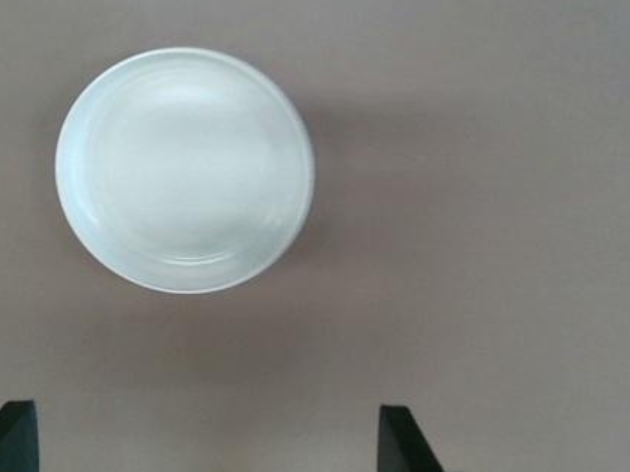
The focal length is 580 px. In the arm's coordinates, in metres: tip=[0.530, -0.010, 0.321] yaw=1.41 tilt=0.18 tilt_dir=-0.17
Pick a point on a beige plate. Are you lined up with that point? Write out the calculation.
Beige plate: at (186, 170)
Spot straight below the gripper: (233, 165)
Offset right in the image ≈ -0.038 m
Offset up in the image ≈ -0.003 m
Image right, in the arm's axes = (cos(yaw), sin(yaw)) = (cos(1.41), sin(1.41)) = (0.160, 0.987)
Image up, in the arm's axes = (-sin(yaw), cos(yaw)) = (-0.987, 0.160)
Move = offset right × image right + offset up × image up = -0.038 × (0.160, 0.987) + (-0.003) × (-0.987, 0.160) = (-0.003, -0.038) m
New position = tip + move = (0.530, -0.010) + (-0.003, -0.038) = (0.527, -0.048) m
Distance to move = √((-0.003)² + (-0.038)²) = 0.038 m
Lined up (within 0.02 m)? 0.038 ≥ 0.02, so no
